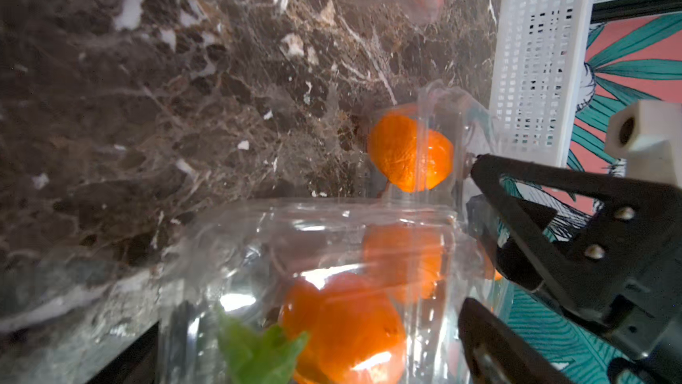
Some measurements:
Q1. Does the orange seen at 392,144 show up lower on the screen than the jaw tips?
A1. no

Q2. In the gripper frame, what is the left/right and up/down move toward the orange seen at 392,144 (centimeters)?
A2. right by 4.2 centimetres, up by 2.1 centimetres

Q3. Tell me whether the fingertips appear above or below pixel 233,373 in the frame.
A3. above

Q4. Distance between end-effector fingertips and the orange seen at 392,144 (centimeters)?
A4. 10.3 centimetres

